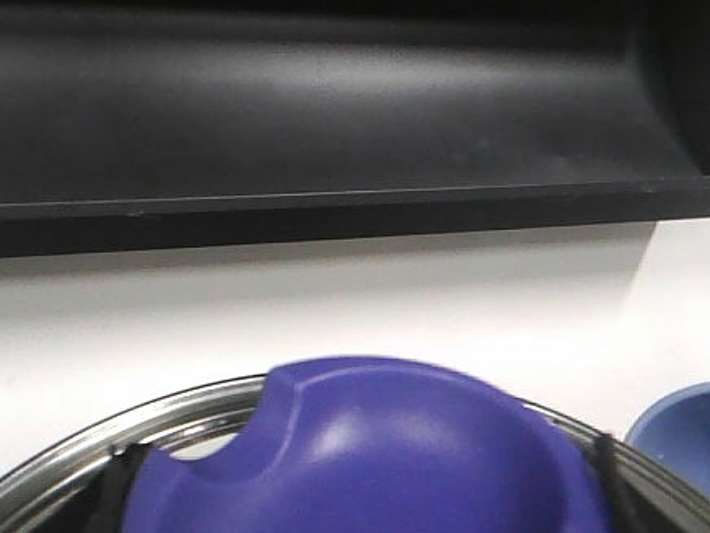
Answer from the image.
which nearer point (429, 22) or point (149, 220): Point (149, 220).
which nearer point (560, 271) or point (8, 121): Point (8, 121).
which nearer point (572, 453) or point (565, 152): Point (572, 453).
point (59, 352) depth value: 0.393 m.
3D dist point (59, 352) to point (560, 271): 0.275 m.
